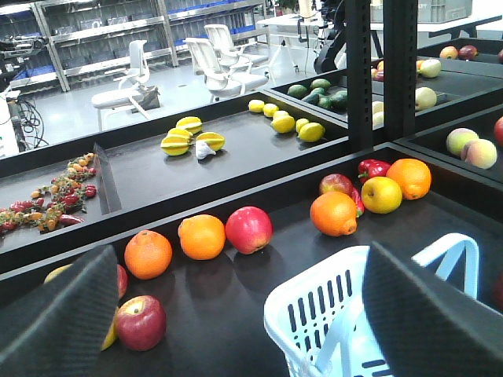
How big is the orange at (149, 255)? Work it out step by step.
True size: about 8.7 cm
Endpoints: (132, 238), (163, 270)
Apparent size = sqrt((163 - 132)^2 + (270 - 238)^2) = 45 px
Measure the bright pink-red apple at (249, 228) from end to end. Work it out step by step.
True size: about 9.0 cm
Endpoints: (228, 239), (269, 219)
Apparent size = sqrt((269 - 228)^2 + (239 - 219)^2) = 46 px
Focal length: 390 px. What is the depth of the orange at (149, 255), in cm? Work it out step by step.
Depth = focal length * true size / apparent size = 390 * 8.7 / 45 = 75.4 cm
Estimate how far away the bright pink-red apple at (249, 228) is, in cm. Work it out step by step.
Depth = focal length * true size / apparent size = 390 * 9.0 / 46 = 76.3 cm
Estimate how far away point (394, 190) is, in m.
0.814
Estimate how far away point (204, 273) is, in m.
0.764
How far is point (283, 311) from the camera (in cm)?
48.0
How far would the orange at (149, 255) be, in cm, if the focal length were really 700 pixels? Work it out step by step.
Depth = focal length * true size / apparent size = 700 * 8.7 / 45 = 135.3 cm
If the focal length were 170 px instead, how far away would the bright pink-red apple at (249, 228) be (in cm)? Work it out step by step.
Depth = focal length * true size / apparent size = 170 * 9.0 / 46 = 33.3 cm
